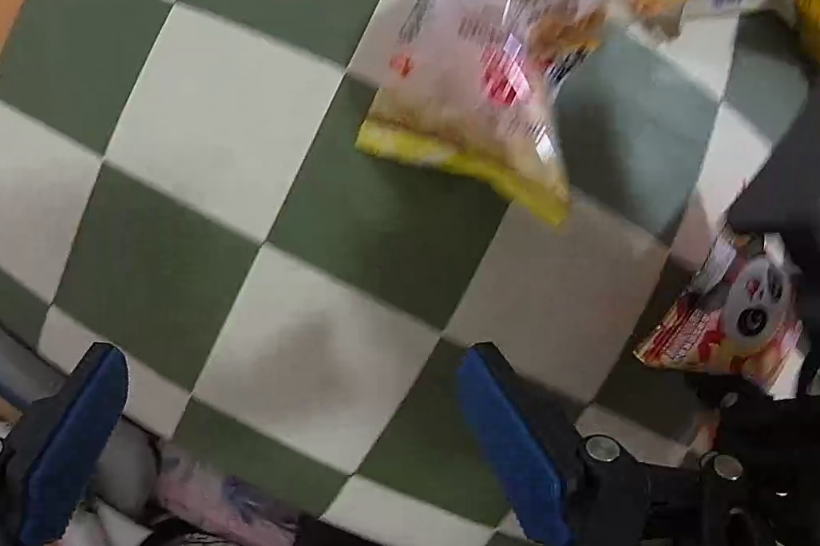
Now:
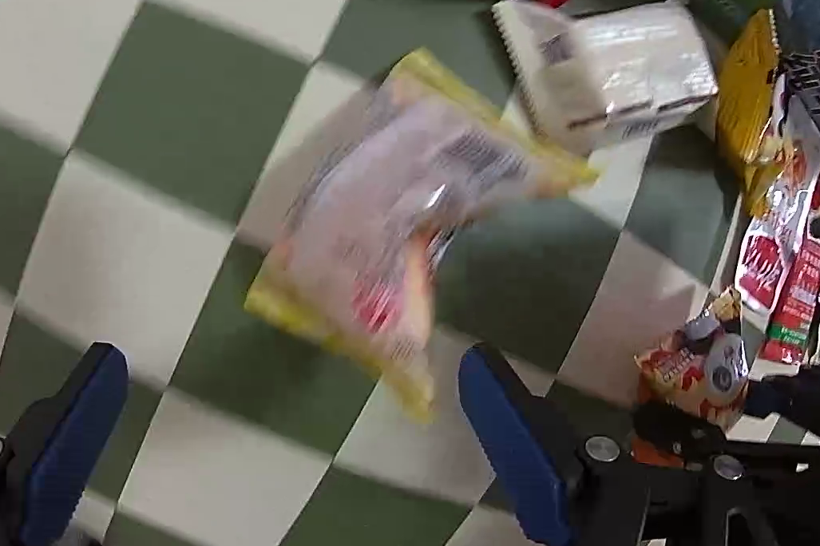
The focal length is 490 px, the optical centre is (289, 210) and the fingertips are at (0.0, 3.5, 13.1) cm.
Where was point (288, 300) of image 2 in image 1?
[403, 127]
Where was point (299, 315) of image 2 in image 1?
[415, 141]
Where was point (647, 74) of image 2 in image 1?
out of view
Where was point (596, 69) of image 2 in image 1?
out of view
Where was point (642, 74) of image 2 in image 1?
out of view
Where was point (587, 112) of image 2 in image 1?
out of view
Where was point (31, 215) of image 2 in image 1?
[129, 70]
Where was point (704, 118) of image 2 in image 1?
[783, 1]
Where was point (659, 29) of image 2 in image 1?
out of view
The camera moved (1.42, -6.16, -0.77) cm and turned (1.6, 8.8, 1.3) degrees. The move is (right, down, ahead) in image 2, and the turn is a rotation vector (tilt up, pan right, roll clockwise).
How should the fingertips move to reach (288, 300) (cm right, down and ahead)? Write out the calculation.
Same point in image 1: (403, 127)
Lens distortion: small
Corrected for the turn = (403, 127) rotated by (-1.6, -8.8, -1.3) degrees = (324, 141)
Shift in y = 141 - 300 = -159 px
Pixels from centre = 141 - 210 = -69 px
Depth = (focal length * move down - pixels from centre * move ahead) / shift = (490 * (-6.16) - (-69) * (-0.77)) / (-159) = (-3018.4 - 53.13) / (-159) = -3071.53 / (-159) = 19.3 cm
Right of the camera = (x - centre x) * depth / focal length = (288 - 289) * 19.3 / 490 = 0.0 cm
Down from the camera = (y - centre y) * depth / focal length = (300 - 210) * 19.3 / 490 = 3.5 cm
Offset = (right, down, depth) - fingertips = (0.0, 3.5, 19.3) - (0.0, 3.5, 13.1) = (0.0, 0.0, 6.2) cm
Between the fingers? no
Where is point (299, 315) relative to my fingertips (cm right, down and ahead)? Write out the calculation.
Same point in image 1: (415, 141)
Lens distortion: small
Corrected for the turn = (415, 141) rotated by (-1.6, -8.8, -1.3) degrees = (336, 155)
Shift in y = 155 - 315 = -160 px
Pixels from centre = 155 - 210 = -55 px
Depth = (focal length * move down - pixels from centre * move ahead) / shift = (490 * (-6.16) - (-55) * (-0.77)) / (-160) = (-3018.4 - 42.35) / (-160) = -3060.75 / (-160) = 19.1 cm
Right of the camera = (x - centre x) * depth / focal length = (299 - 289) * 19.1 / 490 = 0.4 cm
Down from the camera = (y - centre y) * depth / focal length = (315 - 210) * 19.1 / 490 = 4.1 cm
Offset = (right, down, depth) - fingertips = (0.4, 4.1, 19.1) - (0.0, 3.5, 13.1) = (0.4, 0.6, 6.0) cm
Between the fingers? no
